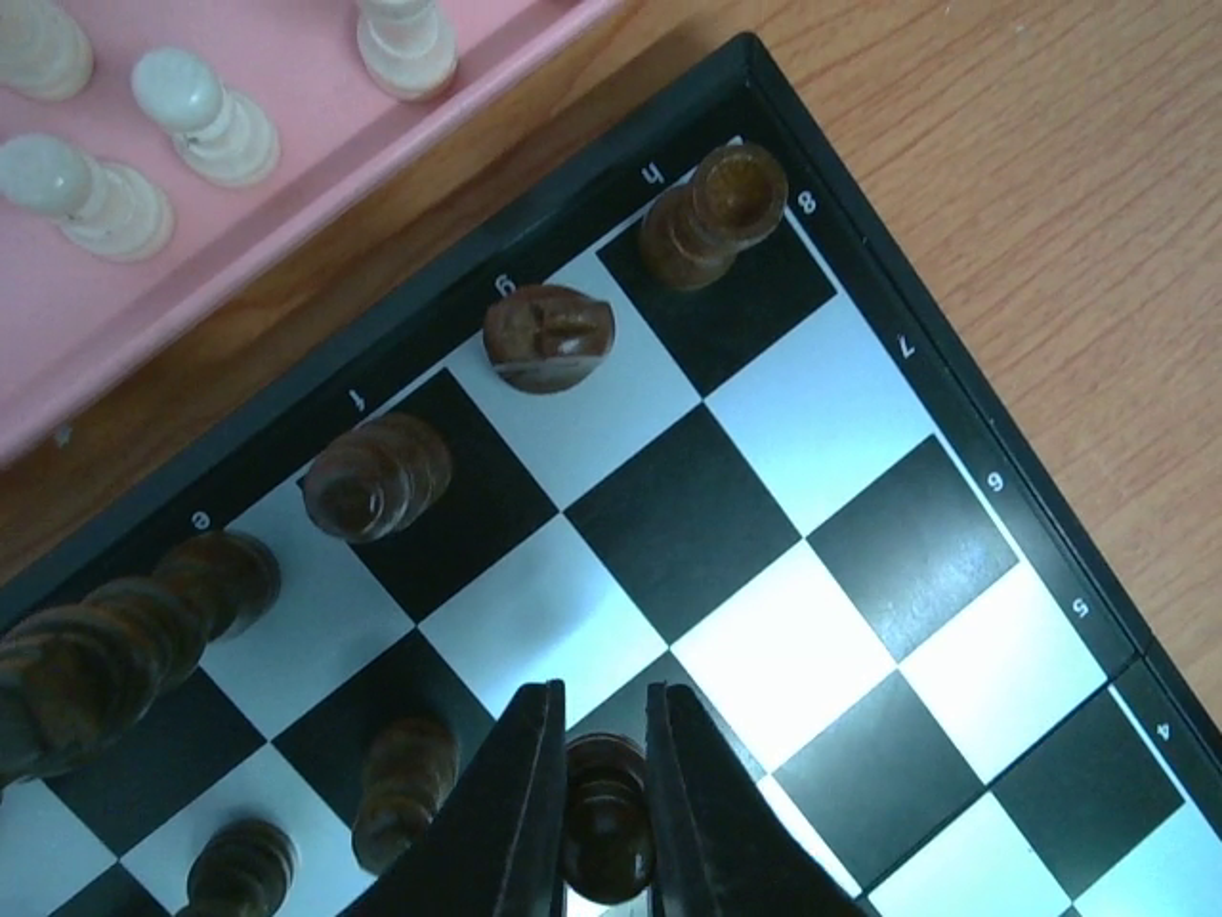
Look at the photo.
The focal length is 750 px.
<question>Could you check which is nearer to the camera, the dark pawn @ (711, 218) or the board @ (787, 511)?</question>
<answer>dark pawn</answer>
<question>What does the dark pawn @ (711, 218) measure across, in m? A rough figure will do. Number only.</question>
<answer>0.01</answer>
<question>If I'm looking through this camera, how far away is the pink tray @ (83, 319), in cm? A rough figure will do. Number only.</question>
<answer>13</answer>
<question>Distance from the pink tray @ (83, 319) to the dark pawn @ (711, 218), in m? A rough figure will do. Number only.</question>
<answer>0.11</answer>
